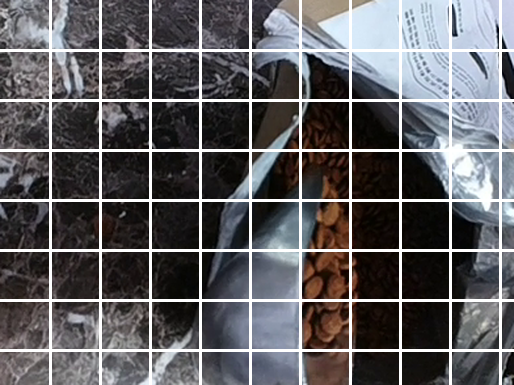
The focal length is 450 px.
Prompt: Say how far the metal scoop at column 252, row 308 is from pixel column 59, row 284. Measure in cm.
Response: Roughly 8.7 cm.

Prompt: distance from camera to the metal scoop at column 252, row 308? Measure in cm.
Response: Roughly 10.1 cm.

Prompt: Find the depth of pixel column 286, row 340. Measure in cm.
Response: Roughly 9.5 cm.

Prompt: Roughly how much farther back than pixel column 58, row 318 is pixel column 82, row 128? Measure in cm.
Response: Roughly 2.3 cm.

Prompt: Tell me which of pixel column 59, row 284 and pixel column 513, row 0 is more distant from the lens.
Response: Pixel column 513, row 0.

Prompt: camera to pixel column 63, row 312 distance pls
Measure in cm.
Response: Roughly 15.0 cm.

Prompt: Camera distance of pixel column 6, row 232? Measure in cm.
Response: Roughly 14.1 cm.

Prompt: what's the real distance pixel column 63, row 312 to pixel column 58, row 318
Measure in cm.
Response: Roughly 0.3 cm.

